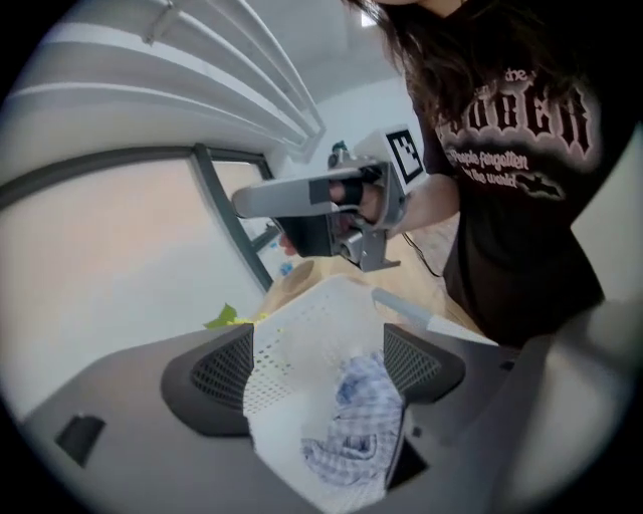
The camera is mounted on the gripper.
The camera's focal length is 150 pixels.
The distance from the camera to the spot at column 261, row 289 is 120.9 centimetres.
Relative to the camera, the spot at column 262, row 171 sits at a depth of 158.2 centimetres.
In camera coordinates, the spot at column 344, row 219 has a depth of 18.0 centimetres.
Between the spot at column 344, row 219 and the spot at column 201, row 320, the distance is 95.2 centimetres.
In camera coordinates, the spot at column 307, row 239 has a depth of 17.6 centimetres.
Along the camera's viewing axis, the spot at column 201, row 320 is 67.5 centimetres out.
